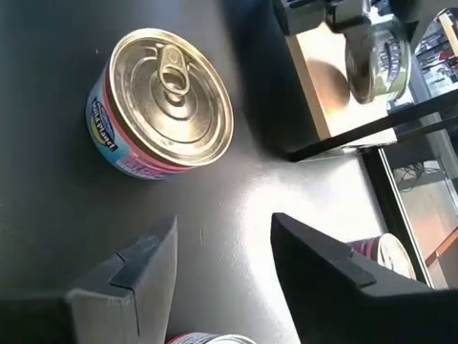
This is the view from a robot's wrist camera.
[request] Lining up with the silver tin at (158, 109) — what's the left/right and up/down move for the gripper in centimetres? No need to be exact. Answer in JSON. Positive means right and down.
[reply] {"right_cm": -3, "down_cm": -3}
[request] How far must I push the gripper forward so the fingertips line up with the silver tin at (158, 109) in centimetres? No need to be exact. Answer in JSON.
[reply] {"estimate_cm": 7}
